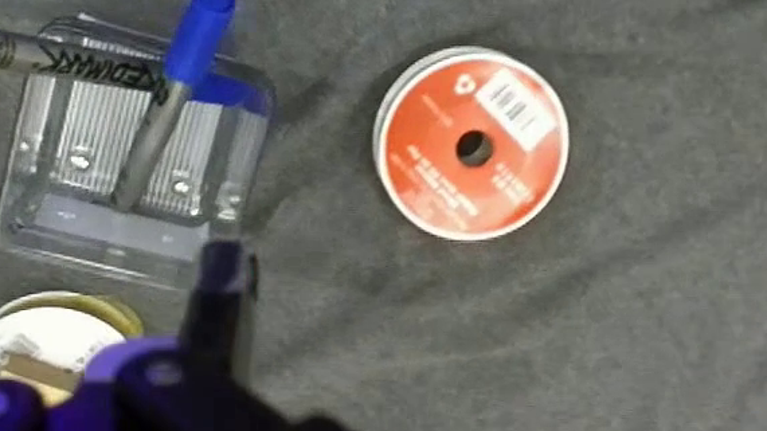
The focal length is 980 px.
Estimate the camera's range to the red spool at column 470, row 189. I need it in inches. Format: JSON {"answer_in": 20.7}
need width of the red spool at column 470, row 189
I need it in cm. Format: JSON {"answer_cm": 10.6}
